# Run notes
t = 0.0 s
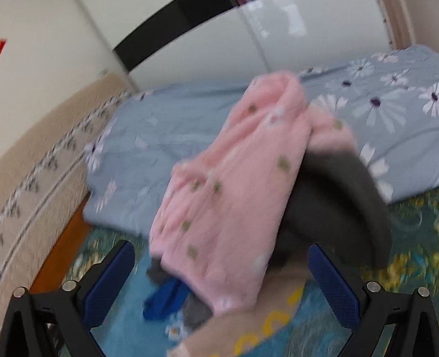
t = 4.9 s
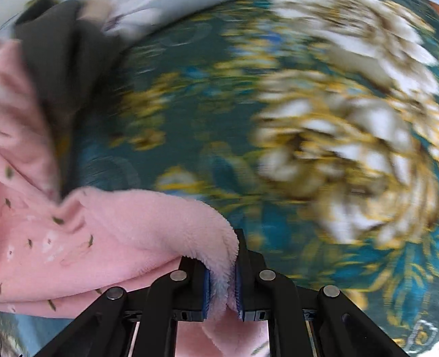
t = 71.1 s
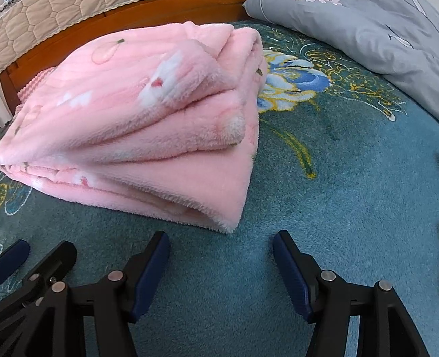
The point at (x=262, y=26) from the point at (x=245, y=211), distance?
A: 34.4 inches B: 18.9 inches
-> B: 18.9 inches
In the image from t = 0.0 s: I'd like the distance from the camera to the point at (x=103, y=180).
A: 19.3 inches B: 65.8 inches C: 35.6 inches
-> C: 35.6 inches
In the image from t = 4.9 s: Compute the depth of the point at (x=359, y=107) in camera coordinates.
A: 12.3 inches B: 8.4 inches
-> B: 8.4 inches
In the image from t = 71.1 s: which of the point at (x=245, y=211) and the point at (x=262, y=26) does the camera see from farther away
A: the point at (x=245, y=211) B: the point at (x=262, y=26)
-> B: the point at (x=262, y=26)
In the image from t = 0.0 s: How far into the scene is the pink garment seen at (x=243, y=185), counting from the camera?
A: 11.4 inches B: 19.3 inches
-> A: 11.4 inches
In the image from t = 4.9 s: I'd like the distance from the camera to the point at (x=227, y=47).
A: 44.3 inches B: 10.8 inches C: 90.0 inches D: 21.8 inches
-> B: 10.8 inches
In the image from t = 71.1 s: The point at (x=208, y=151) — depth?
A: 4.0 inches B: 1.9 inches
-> A: 4.0 inches
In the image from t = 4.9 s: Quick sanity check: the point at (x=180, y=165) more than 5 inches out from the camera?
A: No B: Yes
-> B: Yes
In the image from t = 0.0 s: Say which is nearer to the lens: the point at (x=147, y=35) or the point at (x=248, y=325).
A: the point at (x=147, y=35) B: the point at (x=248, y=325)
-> B: the point at (x=248, y=325)
